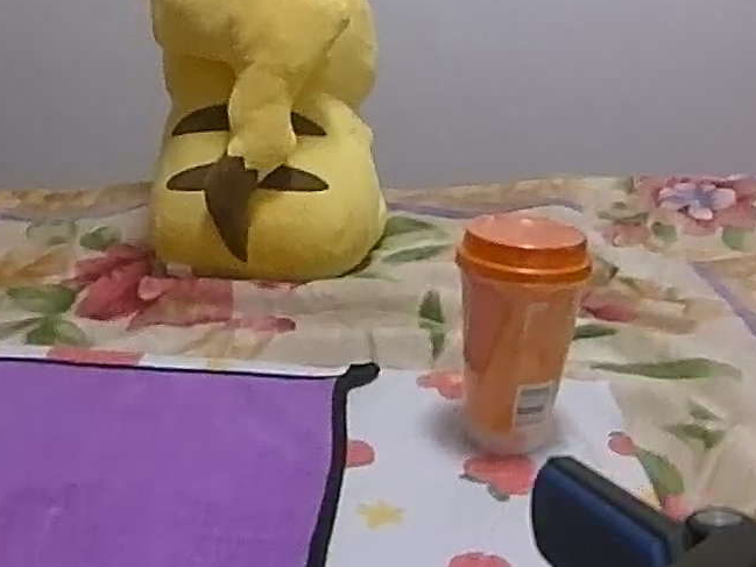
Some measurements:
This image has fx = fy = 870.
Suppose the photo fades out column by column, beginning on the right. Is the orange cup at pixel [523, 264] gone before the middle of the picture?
Yes
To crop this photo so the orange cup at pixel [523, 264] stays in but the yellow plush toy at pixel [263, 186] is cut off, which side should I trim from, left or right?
Left
